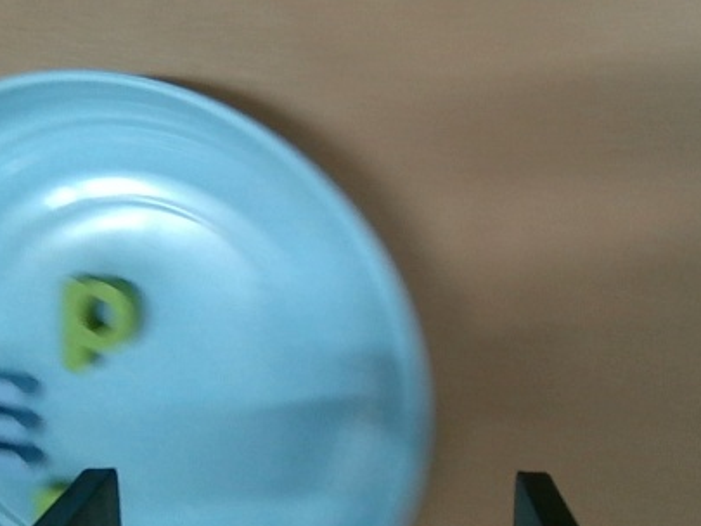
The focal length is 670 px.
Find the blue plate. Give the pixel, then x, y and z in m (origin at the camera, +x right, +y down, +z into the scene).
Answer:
[321,267], at (-0.009, 0.001, 0.210)

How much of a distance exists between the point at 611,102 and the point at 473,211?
0.052 m

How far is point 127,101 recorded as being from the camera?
195 mm

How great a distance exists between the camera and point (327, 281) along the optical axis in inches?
8.29

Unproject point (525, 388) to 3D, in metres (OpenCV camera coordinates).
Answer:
(0.057, 0.041, 0.218)

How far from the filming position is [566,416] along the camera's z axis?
0.717ft

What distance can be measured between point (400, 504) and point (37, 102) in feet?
0.533

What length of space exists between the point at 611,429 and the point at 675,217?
72 mm

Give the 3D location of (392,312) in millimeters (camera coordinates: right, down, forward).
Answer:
(12, 14, 192)

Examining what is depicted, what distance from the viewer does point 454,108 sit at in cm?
20.3

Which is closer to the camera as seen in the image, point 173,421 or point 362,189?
point 362,189

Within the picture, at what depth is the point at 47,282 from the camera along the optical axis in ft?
0.747

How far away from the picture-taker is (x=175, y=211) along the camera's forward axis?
216 mm

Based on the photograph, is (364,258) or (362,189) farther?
(362,189)

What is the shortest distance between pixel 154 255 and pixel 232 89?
6.0 centimetres

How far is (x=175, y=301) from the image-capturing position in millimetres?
223

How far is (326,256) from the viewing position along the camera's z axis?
207 mm

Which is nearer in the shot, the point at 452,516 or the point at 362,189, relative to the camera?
the point at 362,189
